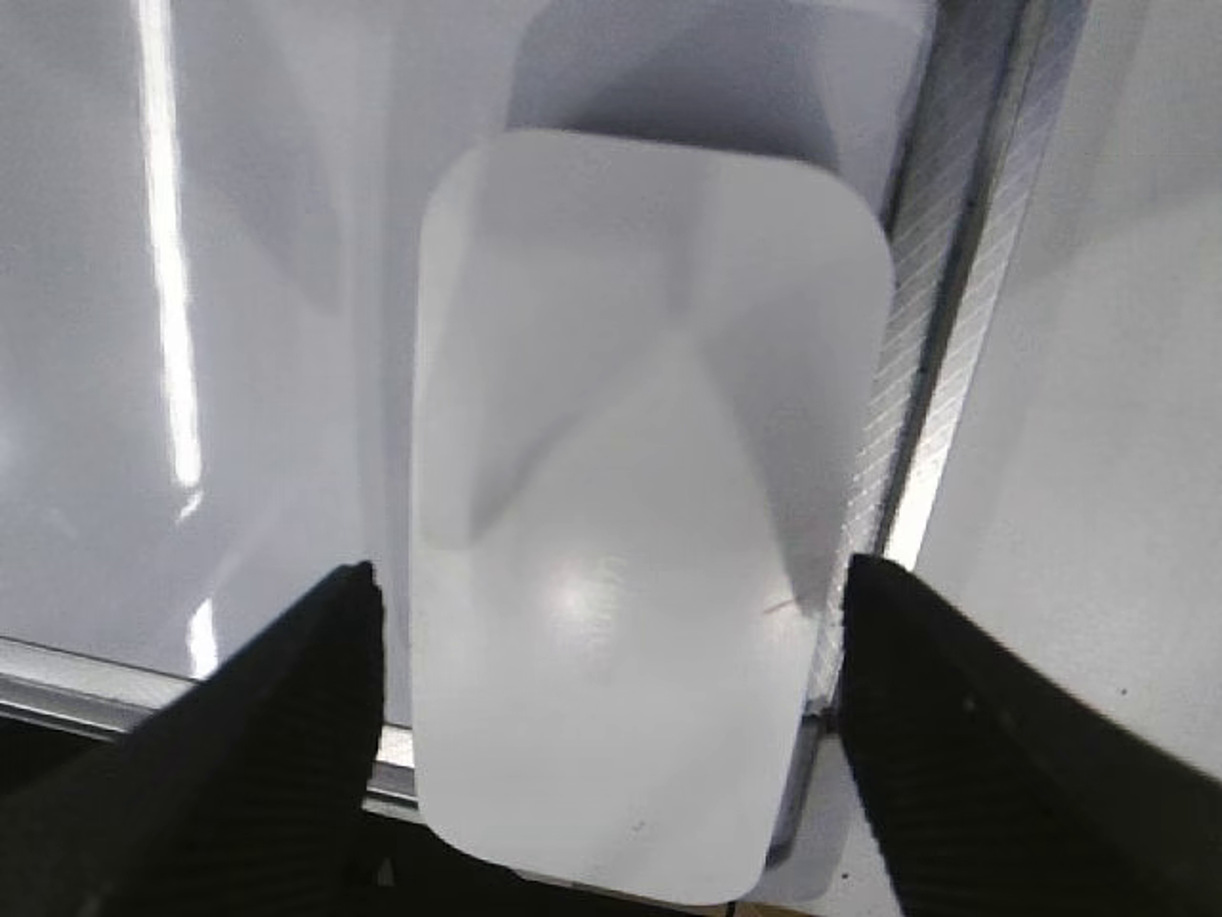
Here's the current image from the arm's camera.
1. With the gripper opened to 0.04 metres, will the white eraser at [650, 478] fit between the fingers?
no
